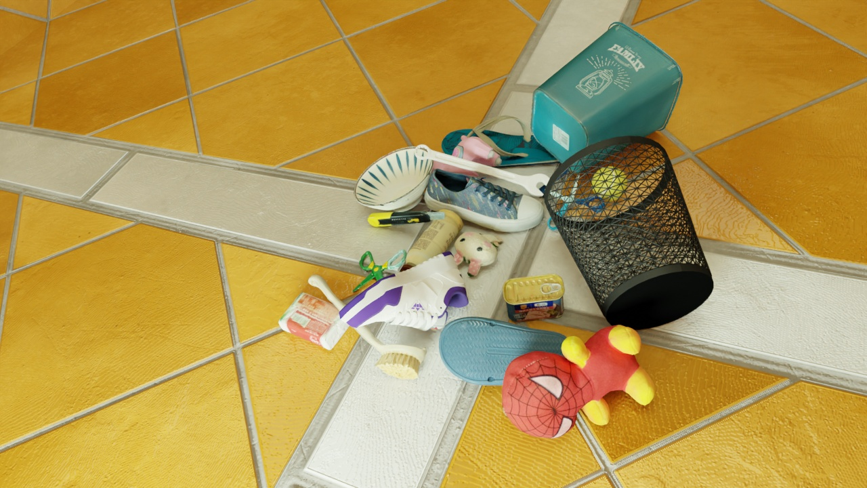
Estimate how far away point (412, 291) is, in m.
0.981
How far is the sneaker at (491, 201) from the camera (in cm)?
118.5
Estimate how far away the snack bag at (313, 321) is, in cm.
111.1
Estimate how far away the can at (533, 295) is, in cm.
103.5
